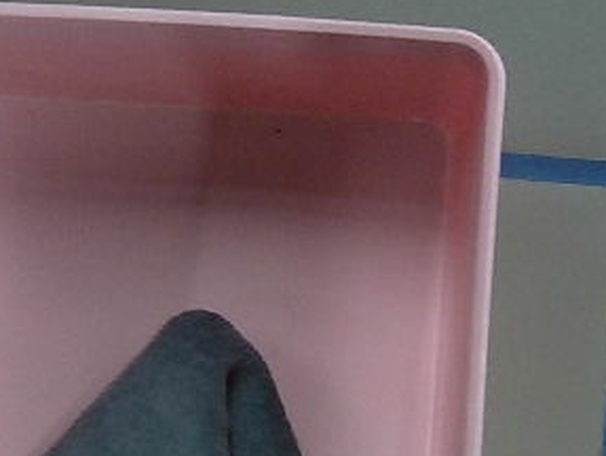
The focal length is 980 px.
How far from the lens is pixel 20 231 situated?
39.5 cm

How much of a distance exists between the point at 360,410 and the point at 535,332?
0.246 feet

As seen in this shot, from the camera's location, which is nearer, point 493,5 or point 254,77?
point 254,77

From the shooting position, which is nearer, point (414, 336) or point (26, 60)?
point (26, 60)

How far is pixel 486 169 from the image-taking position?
0.911ft

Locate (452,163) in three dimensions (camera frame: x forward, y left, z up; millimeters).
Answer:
(377, -58, 25)

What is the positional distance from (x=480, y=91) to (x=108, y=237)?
0.168 m

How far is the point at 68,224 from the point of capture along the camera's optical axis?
0.394 metres

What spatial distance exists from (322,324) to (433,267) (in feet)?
0.161

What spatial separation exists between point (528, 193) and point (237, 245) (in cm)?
11.6

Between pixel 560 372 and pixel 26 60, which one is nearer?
pixel 26 60

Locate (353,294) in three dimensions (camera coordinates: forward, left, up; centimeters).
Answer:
(38.1, -2.0, -2.6)

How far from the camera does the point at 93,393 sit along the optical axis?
1.284ft

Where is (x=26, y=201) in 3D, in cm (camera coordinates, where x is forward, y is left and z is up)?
(39.6, 10.8, 1.0)

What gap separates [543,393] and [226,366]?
0.403 feet

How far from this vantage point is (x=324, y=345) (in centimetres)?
38.2

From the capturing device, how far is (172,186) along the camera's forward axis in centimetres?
39.0

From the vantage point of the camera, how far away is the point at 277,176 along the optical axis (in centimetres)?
38.6

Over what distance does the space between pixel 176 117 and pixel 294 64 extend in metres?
0.086

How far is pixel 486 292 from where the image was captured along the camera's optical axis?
27.7cm

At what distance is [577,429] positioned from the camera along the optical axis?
372 mm
